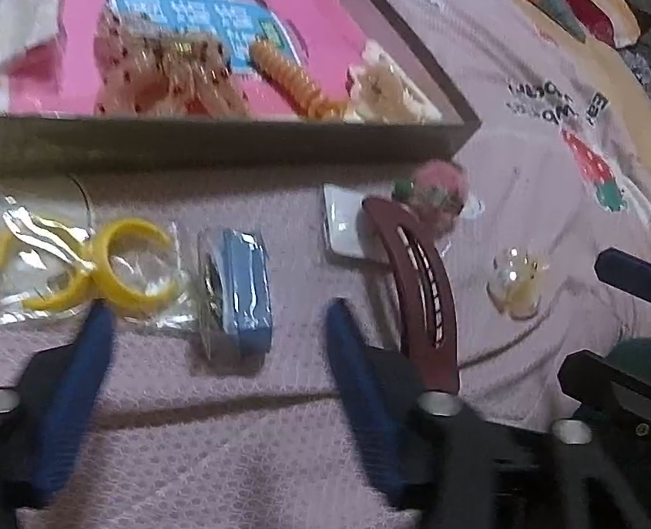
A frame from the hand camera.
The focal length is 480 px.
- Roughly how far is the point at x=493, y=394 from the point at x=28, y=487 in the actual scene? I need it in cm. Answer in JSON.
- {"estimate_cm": 23.4}
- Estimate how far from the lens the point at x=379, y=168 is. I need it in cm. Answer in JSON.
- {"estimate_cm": 28.2}
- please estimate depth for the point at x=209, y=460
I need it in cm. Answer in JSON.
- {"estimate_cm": 16.0}
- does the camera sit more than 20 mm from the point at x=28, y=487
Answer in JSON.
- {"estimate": true}
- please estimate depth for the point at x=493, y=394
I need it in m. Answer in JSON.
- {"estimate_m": 0.244}
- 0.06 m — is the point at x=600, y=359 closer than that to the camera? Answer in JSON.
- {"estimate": false}
